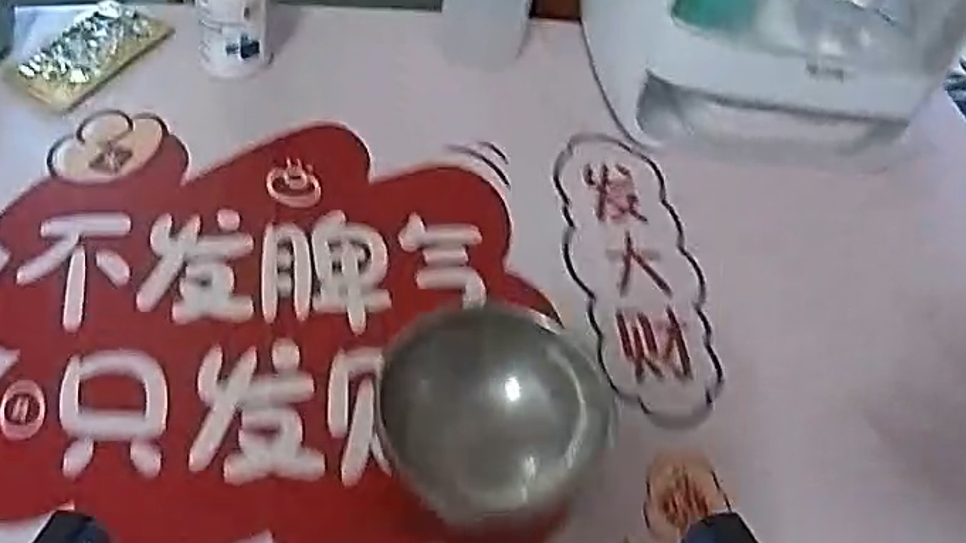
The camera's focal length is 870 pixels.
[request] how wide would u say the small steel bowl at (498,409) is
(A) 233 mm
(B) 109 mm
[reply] B
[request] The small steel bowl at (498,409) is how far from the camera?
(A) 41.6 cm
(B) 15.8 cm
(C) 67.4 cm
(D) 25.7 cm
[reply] A
